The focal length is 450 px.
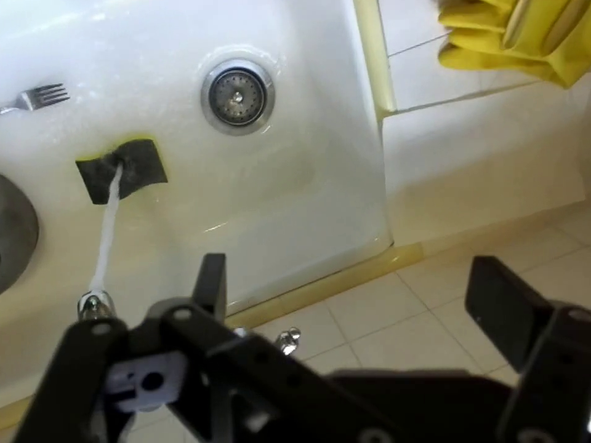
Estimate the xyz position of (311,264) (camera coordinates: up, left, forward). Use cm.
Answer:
(-6.3, -2.2, 65.5)

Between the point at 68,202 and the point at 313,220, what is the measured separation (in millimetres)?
379

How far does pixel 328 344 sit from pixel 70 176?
440 millimetres

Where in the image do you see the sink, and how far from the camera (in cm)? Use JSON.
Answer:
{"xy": [289, 206], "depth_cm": 75.2}

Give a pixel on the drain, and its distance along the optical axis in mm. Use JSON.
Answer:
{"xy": [238, 97], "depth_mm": 671}

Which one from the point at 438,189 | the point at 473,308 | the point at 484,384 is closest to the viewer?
the point at 484,384

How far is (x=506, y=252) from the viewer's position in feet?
2.062

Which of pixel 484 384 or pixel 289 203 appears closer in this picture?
pixel 484 384

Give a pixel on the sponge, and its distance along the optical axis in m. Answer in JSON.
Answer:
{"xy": [140, 163], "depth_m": 0.649}

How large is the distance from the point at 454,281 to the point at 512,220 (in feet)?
0.453

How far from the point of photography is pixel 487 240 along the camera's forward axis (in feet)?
2.143

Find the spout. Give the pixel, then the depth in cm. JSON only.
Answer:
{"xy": [96, 306], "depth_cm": 34.2}

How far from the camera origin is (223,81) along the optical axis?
0.654 meters

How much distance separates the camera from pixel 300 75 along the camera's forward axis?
671mm

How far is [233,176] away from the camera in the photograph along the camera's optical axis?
28.24 inches

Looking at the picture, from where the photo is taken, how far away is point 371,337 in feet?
1.833

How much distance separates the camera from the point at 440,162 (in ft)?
1.945

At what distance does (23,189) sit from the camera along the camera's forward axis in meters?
0.634

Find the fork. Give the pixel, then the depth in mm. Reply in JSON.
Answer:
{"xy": [22, 102], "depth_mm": 583}

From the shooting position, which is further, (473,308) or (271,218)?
(271,218)

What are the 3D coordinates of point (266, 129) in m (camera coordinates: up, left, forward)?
(0.144, 0.045, 0.703)

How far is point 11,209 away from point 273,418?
0.648 metres

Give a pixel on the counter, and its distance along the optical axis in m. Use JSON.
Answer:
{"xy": [430, 74], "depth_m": 0.541}
